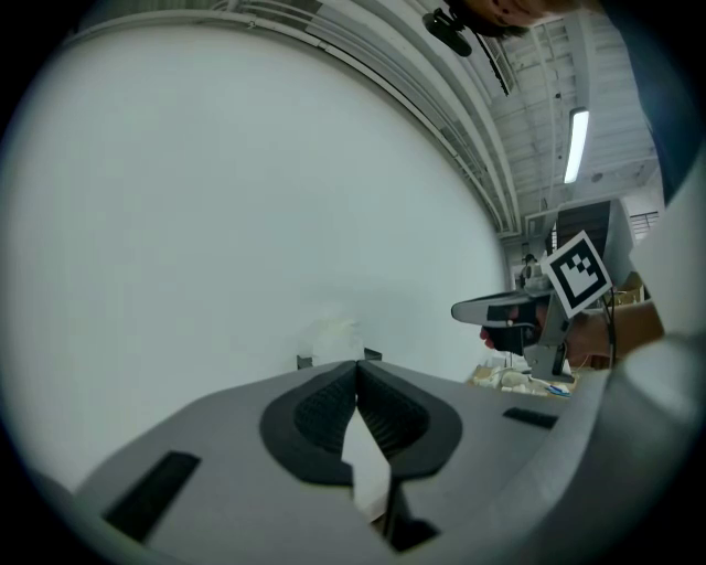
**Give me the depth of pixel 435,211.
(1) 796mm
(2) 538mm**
1

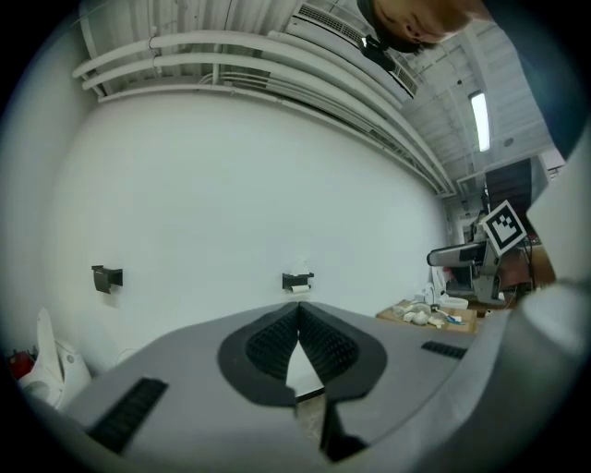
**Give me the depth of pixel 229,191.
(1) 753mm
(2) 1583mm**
1

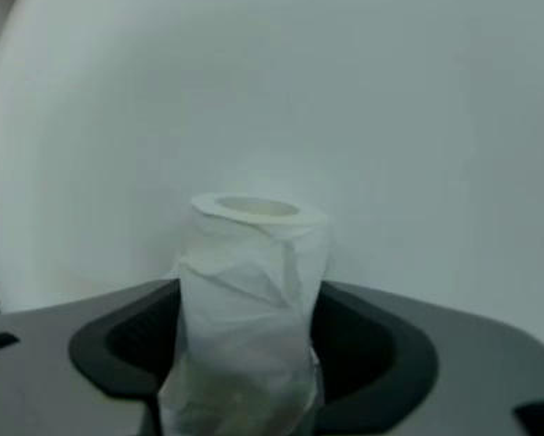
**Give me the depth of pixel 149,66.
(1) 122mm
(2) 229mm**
1

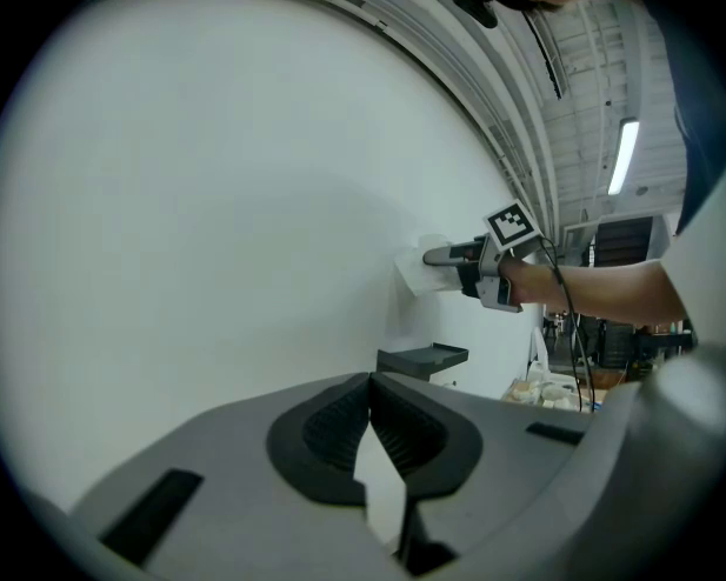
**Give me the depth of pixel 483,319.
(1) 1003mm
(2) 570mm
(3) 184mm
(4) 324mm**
2

